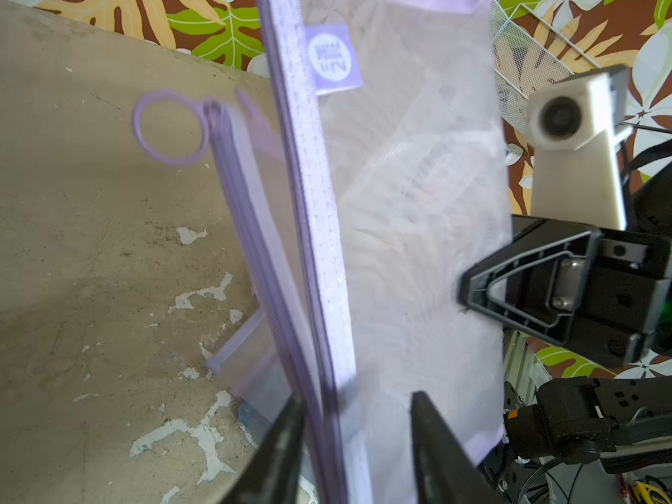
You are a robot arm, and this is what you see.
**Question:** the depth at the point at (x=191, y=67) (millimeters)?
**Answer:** 475 mm

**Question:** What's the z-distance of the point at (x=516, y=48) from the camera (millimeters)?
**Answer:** 559 mm

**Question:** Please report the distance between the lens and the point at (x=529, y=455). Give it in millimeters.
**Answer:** 398 mm

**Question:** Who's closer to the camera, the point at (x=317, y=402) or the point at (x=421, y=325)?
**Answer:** the point at (x=317, y=402)

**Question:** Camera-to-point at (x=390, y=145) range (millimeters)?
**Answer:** 109 mm

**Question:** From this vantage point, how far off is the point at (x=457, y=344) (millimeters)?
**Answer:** 135 mm

